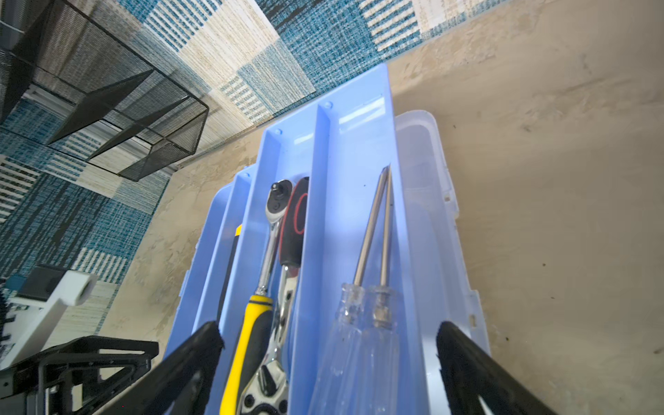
Measured along the approach axis, the fingertips are short of the tool kit seen at 326,277 by 4.7 cm.
